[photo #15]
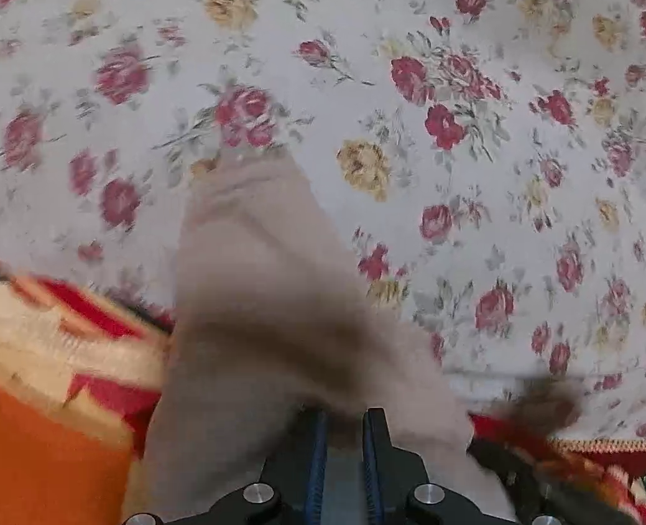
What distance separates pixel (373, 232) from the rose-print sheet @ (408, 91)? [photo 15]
approx. 7.3 centimetres

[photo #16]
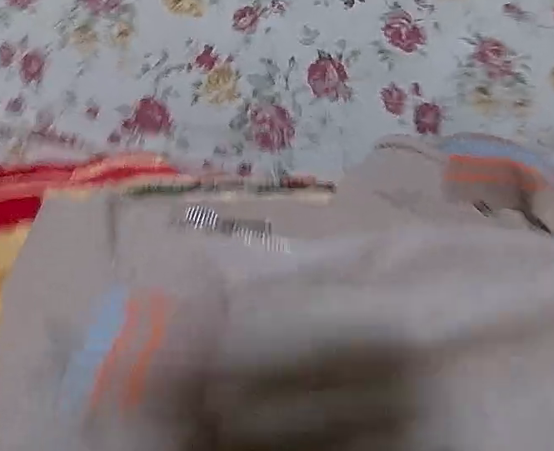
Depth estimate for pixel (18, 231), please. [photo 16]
approx. 26.5 centimetres

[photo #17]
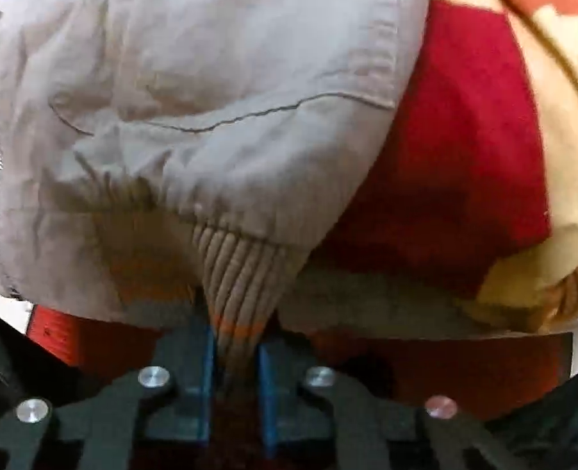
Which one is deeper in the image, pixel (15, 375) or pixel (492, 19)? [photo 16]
pixel (492, 19)

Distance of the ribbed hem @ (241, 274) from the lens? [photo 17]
approx. 10.4 centimetres

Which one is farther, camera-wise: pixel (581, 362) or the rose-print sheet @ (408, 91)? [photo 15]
pixel (581, 362)

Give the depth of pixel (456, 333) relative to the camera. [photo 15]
approx. 19.1 centimetres

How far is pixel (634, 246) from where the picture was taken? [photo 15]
approx. 21.7 centimetres

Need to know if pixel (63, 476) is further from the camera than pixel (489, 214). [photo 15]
no

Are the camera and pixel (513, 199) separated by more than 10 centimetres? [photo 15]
yes

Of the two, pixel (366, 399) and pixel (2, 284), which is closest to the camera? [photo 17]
pixel (366, 399)

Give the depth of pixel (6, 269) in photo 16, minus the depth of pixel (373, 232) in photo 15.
6.4 centimetres

